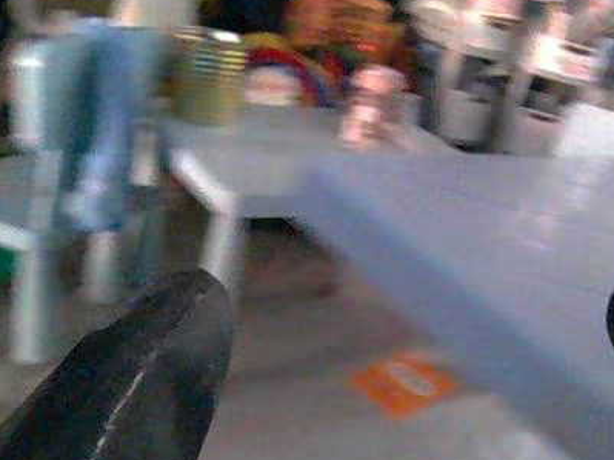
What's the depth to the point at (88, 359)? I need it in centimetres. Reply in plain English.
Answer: The point at (88, 359) has a depth from the camera of 7.1 centimetres.
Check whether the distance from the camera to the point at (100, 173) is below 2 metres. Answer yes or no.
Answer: yes
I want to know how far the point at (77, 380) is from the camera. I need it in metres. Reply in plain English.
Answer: The point at (77, 380) lies at roughly 0.068 metres from the camera.
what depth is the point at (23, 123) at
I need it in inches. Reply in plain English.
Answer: The camera sees the point at (23, 123) at a depth of 39.3 inches.
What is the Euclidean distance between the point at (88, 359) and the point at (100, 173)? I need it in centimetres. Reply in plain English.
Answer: A straight line from the point at (88, 359) to the point at (100, 173) would be 107.0 centimetres long.
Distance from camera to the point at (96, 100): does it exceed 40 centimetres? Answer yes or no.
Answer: yes
